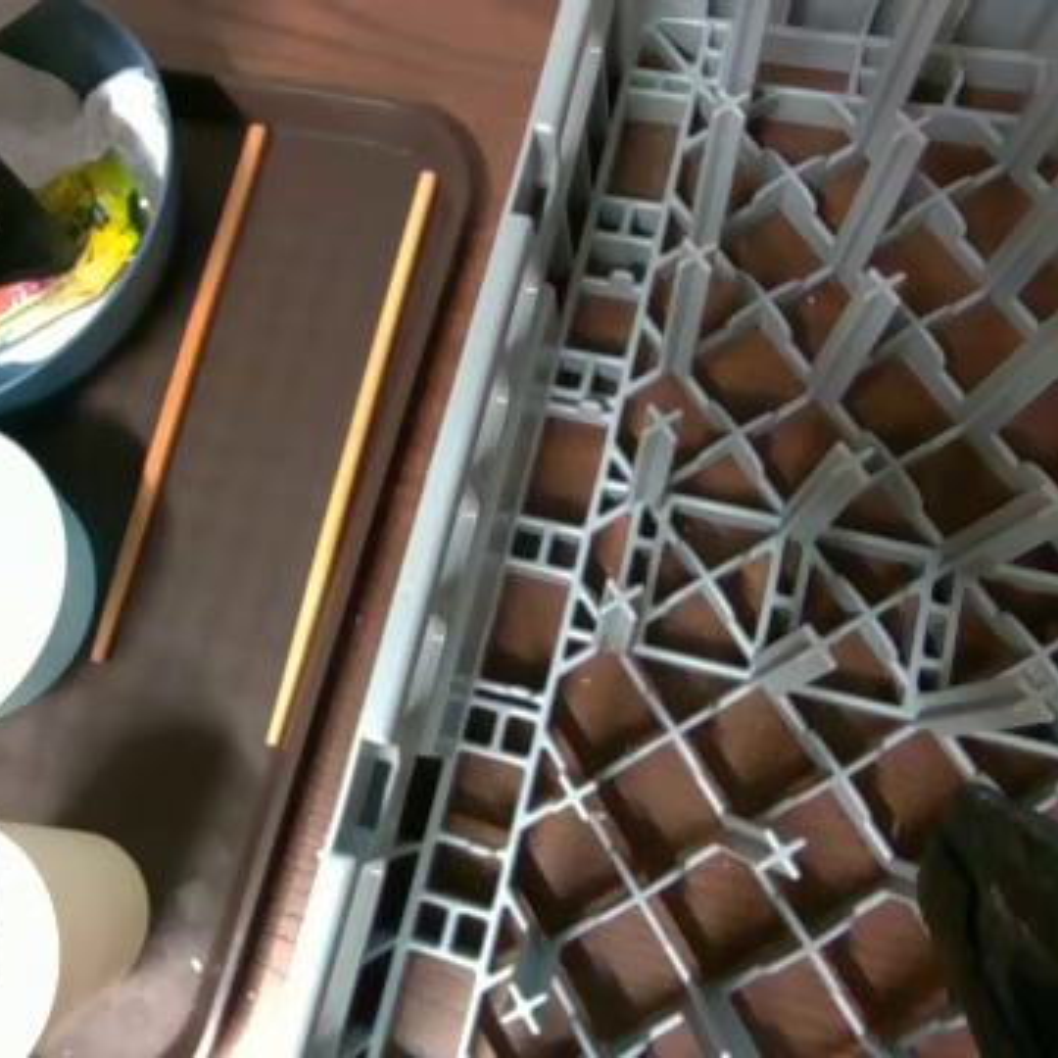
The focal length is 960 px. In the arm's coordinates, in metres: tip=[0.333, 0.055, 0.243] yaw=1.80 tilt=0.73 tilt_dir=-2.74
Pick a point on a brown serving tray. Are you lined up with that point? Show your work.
Brown serving tray: pixel (133, 759)
Going straight down, the gripper lands at: (551, 829)
Error right in the picture ≈ -0.156 m
Error up in the picture ≈ 0.023 m
Picture right, in the arm's axes = (cos(yaw), sin(yaw)) = (cos(1.80), sin(1.80)) = (-0.227, 0.974)
Picture up, in the arm's axes = (-sin(yaw), cos(yaw)) = (-0.974, -0.227)
Move = error right × picture right + error up × picture up = -0.156 × (-0.227, 0.974) + 0.023 × (-0.974, -0.227) = (0.013, -0.157) m
Goal = tip + move = (0.333, 0.055) + (0.013, -0.157) = (0.346, -0.102) m
Distance to move = √(0.013² + (-0.157)²) = 0.158 m
Lined up (within 0.02 m)? 0.158 ≥ 0.02, so no
